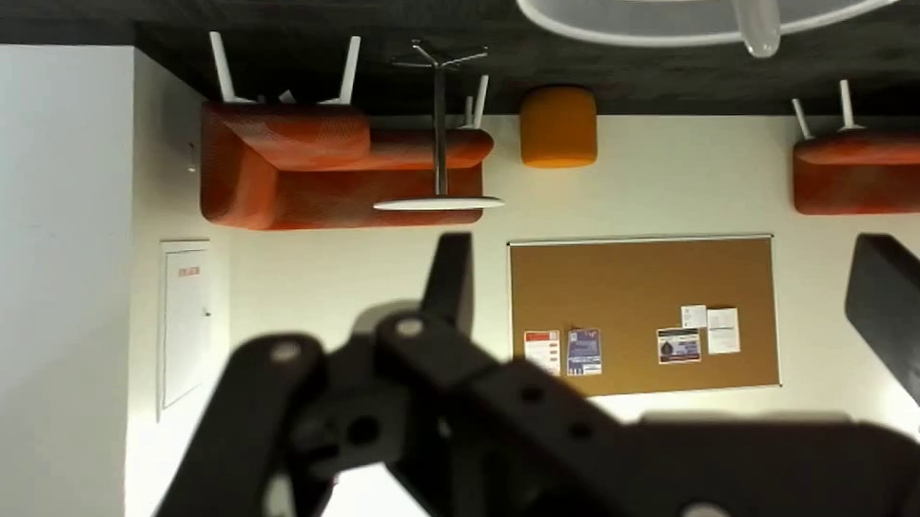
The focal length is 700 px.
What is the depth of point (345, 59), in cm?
334.7
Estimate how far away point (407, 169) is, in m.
3.95
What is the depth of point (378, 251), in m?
4.30
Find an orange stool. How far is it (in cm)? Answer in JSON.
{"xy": [557, 119], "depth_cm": 421.4}
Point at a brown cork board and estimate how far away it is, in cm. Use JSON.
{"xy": [613, 287], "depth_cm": 455.7}
